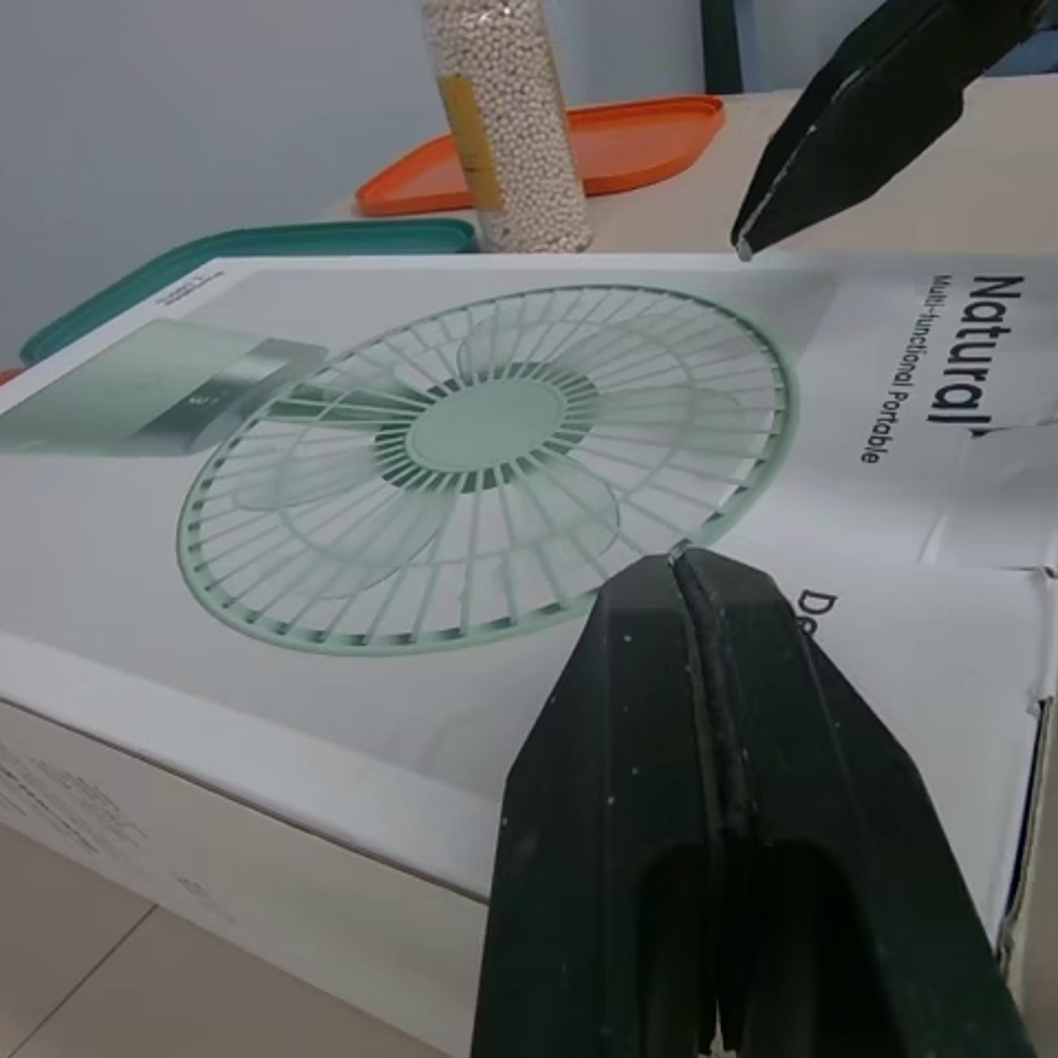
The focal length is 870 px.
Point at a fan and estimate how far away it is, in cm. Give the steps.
Position in the image: (444, 490)
Edges: (184, 571), (788, 370)
Apparent size = √((788 - 184)² + (571 - 370)²) = 637 px
Physical size ≈ 11.0 cm
Depth = focal length × physical size / apparent size = 870 × 11.0 / 637 = 15.0 cm
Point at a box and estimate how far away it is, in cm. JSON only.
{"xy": [276, 545], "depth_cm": 14.5}
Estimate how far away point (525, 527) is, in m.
0.14
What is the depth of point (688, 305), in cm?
18.3
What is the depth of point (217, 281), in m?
0.26
